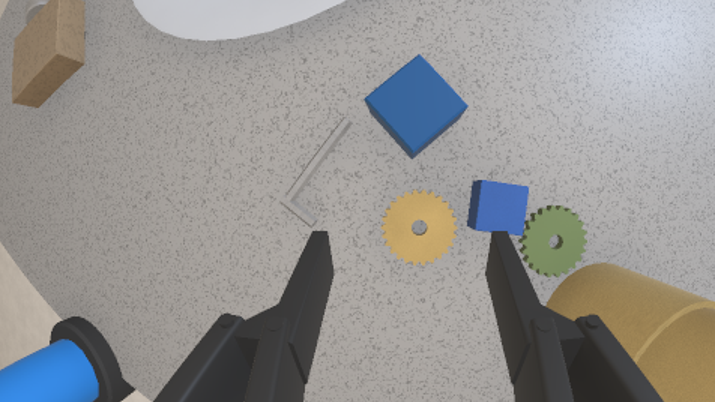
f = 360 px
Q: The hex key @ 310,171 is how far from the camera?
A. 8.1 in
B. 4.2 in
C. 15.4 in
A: A.
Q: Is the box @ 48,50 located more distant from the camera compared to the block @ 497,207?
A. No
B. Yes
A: B.
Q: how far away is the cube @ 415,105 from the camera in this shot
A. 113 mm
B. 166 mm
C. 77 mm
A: B.
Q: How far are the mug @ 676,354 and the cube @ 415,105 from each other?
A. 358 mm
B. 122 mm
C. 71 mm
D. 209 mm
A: D.
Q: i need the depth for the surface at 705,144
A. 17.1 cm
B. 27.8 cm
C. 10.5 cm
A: A.
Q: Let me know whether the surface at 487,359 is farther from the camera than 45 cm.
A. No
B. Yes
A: A.
